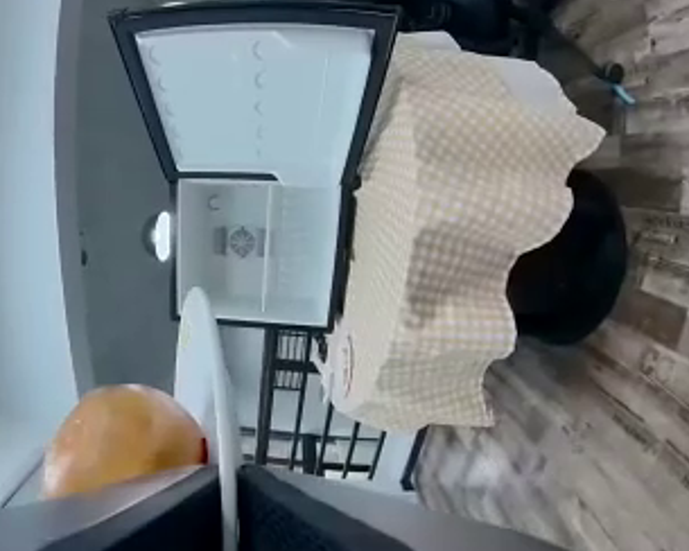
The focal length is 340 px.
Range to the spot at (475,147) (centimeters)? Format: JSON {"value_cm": 55.2}
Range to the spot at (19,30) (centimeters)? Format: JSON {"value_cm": 108.6}
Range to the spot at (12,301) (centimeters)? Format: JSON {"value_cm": 135.3}
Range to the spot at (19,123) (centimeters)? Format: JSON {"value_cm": 119.5}
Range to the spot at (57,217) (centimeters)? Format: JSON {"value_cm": 134.1}
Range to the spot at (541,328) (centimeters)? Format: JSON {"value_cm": 115.1}
